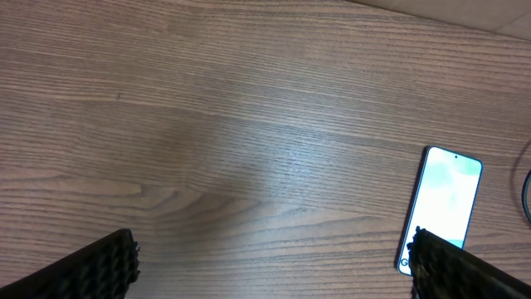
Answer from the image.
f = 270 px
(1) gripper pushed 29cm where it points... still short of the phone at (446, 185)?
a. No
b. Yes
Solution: a.
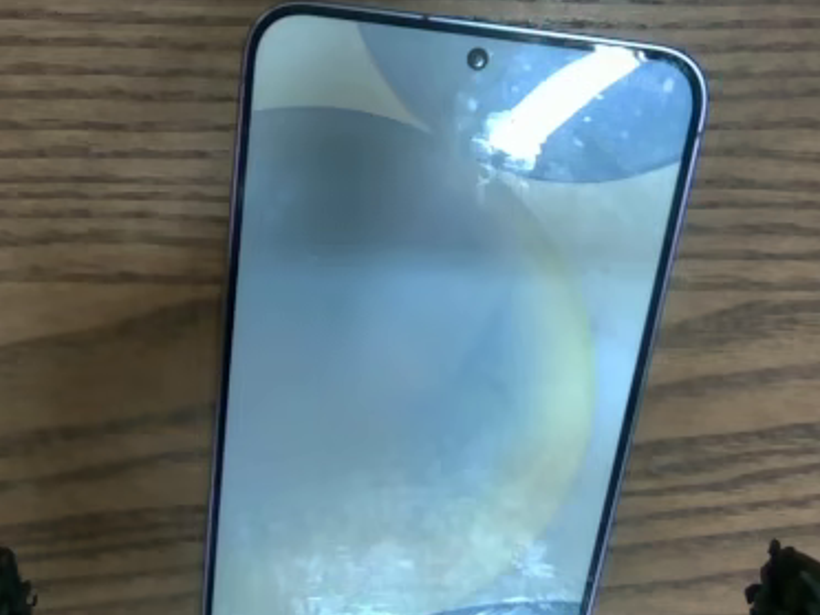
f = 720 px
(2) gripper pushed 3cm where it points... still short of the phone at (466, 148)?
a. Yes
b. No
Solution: a.
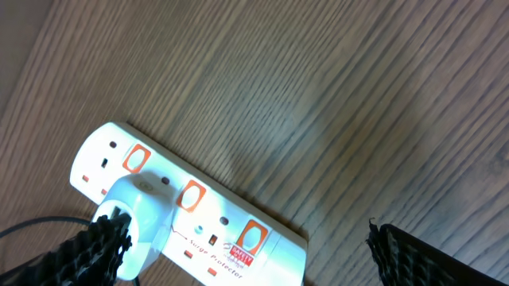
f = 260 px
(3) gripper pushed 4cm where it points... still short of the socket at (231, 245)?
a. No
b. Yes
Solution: b.
